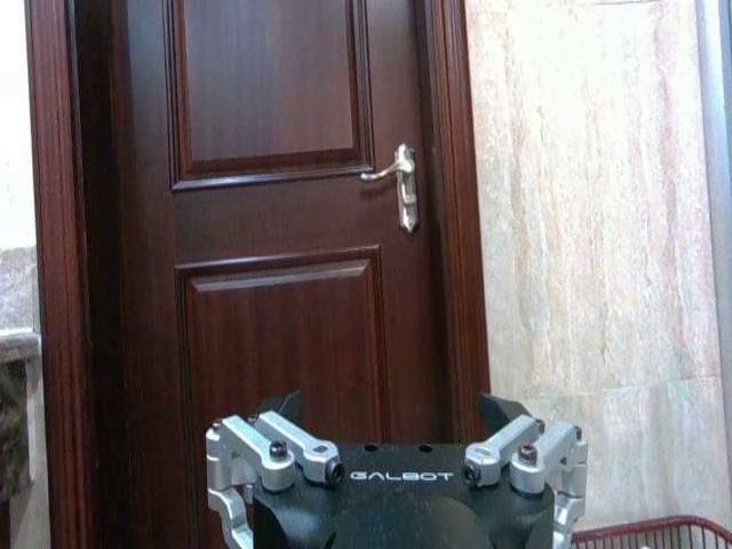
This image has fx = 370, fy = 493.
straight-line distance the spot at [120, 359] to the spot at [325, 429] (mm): 422
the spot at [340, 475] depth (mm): 125
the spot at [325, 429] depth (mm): 773
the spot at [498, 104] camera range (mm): 714
